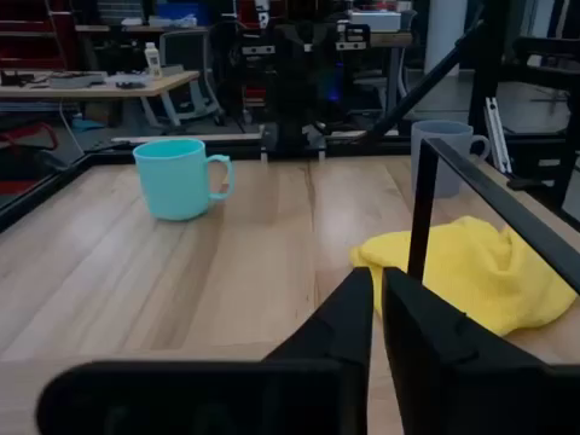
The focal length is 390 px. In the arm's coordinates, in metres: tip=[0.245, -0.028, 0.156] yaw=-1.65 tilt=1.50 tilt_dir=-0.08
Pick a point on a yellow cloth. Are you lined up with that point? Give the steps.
Yellow cloth: pixel (486, 272)
Where the gripper would land if lowered vertically: below the image
Offset right in the image ≈ 0.115 m
Offset up in the image ≈ 0.209 m
Image right, in the arm's axes = (cos(yaw), sin(yaw)) = (cos(-1.65), sin(-1.65)) = (-0.079, -0.997)
Image up, in the arm's axes = (-sin(yaw), cos(yaw)) = (0.997, -0.079)
Move = offset right × image right + offset up × image up = 0.115 × (-0.079, -0.997) + 0.209 × (0.997, -0.079) = (0.199, -0.131) m
Target = tip + move = (0.245, -0.028) + (0.199, -0.131) = (0.444, -0.159) m
Distance to move = √(0.199² + (-0.131)²) = 0.238 m
Lined up (within 0.02 m)? 0.238 ≥ 0.02, so no
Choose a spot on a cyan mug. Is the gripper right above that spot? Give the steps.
Cyan mug: pixel (172, 162)
Where the gripper would land if lowered vertically: below the image
Offset right in the image ≈ -0.223 m
Offset up in the image ≈ 0.365 m
Image right, in the arm's axes = (cos(yaw), sin(yaw)) = (cos(-1.65), sin(-1.65)) = (-0.079, -0.997)
Image up, in the arm's axes = (-sin(yaw), cos(yaw)) = (0.997, -0.079)
Move = offset right × image right + offset up × image up = -0.223 × (-0.079, -0.997) + 0.365 × (0.997, -0.079) = (0.382, 0.193) m
Target = tip + move = (0.245, -0.028) + (0.382, 0.193) = (0.627, 0.165) m
Distance to move = √(0.382² + 0.193²) = 0.428 m
Lined up (within 0.02 m)? 0.428 ≥ 0.02, so no
